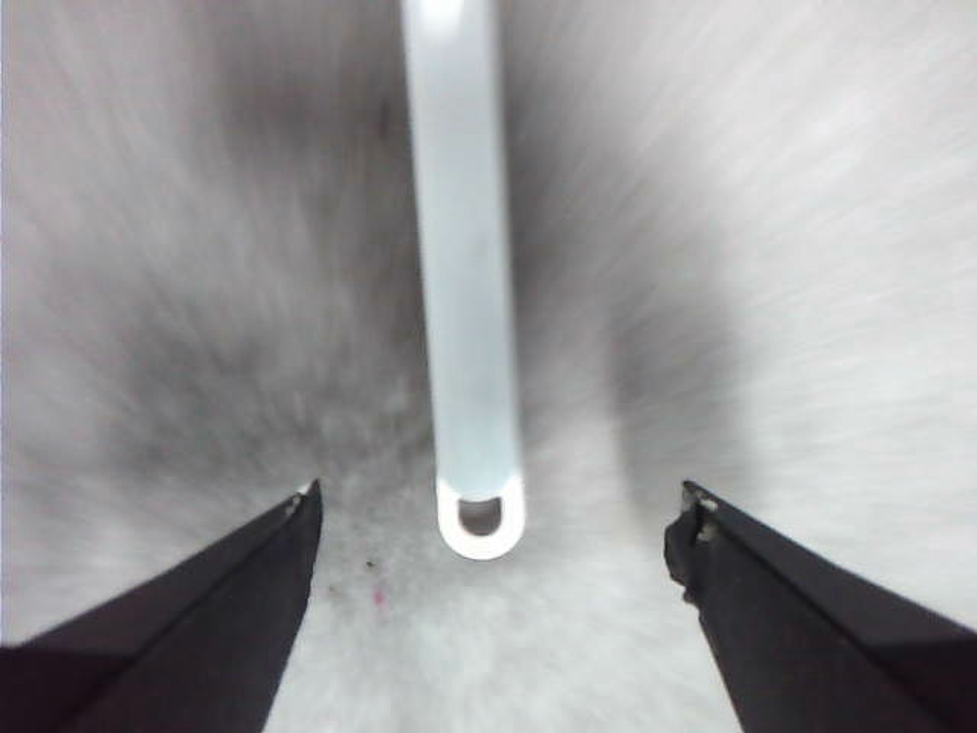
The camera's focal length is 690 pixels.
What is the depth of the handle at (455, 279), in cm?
16.7
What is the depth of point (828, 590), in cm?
9.0
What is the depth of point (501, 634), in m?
0.162
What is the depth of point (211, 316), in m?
0.157
